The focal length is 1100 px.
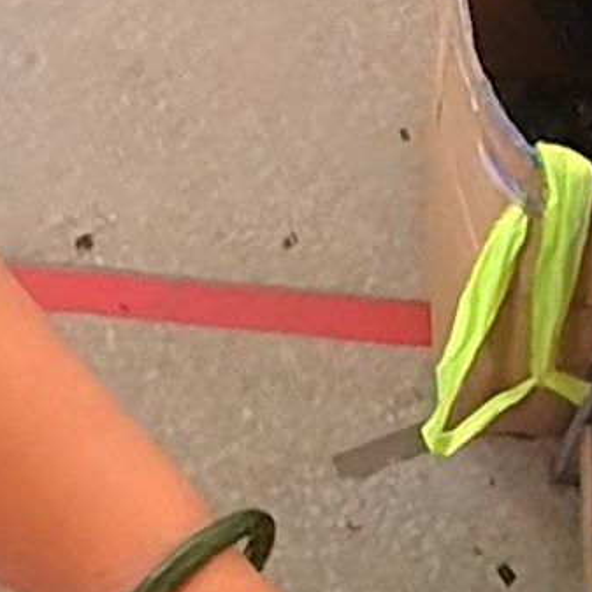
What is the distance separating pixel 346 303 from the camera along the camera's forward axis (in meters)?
1.286

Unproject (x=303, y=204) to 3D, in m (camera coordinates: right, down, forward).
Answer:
(0.009, -0.113, 1.352)

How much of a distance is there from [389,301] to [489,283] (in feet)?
1.286

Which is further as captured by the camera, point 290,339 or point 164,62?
point 164,62

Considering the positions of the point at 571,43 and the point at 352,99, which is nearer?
the point at 571,43

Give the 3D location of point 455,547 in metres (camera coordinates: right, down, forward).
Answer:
(0.167, 0.261, 1.147)

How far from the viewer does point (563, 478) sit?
1.156 metres

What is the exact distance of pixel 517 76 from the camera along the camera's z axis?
133.5 centimetres

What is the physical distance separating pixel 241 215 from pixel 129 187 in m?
0.146

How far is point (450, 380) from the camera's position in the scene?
96.7 cm

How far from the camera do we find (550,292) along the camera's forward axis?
87.5 centimetres

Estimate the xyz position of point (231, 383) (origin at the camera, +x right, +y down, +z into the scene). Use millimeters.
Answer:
(-71, 97, 1241)

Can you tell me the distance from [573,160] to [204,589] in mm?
562

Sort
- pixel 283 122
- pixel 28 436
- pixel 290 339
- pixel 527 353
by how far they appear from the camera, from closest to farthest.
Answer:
pixel 28 436 → pixel 527 353 → pixel 290 339 → pixel 283 122

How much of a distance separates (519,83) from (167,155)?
450 mm

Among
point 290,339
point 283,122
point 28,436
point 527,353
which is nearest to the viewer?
point 28,436

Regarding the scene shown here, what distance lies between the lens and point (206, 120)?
55.81 inches

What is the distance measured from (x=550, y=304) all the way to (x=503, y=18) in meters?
0.532

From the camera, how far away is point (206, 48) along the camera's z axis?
147.3 cm

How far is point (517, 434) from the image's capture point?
1193 mm

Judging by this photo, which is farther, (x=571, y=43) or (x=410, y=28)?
(x=410, y=28)

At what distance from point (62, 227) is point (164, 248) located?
0.120 meters

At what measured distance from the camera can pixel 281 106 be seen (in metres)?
1.427
